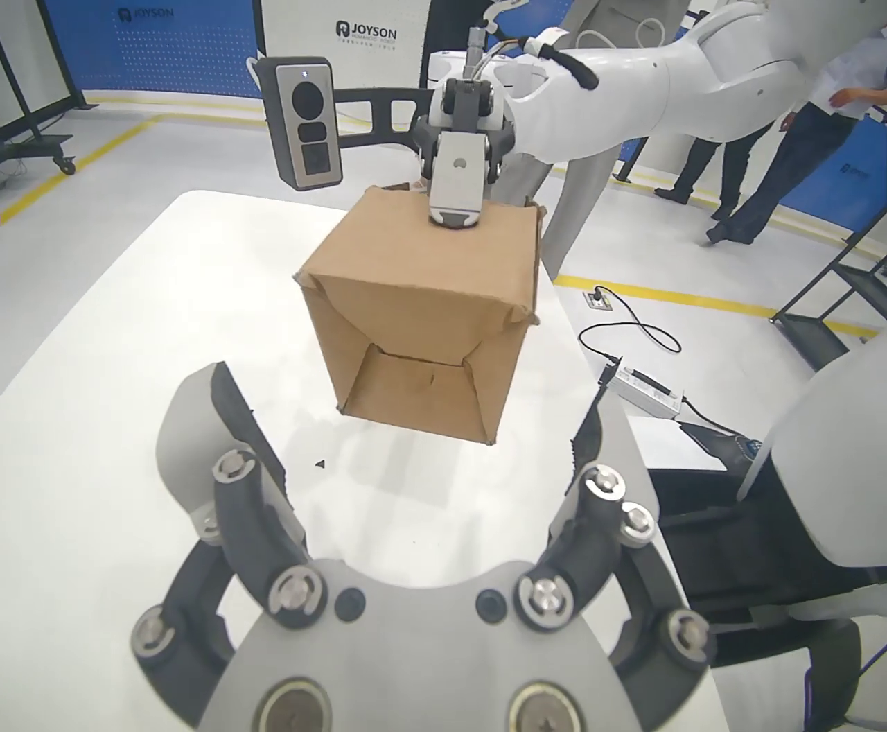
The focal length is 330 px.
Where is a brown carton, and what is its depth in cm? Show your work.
Location: (423, 333)
Opposite edges: (304, 298), (528, 327)
Size in the image = √((528 - 304)² + (327 - 298)²) = 226 px
True size ≈ 7.9 cm
Distance from the camera = focal length × true size / size in the image = 330 × 7.9 / 226 = 11.5 cm
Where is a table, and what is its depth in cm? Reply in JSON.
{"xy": [104, 346], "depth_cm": 30.6}
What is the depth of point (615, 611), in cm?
24.3
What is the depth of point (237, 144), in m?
2.13
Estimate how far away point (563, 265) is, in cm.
180.1
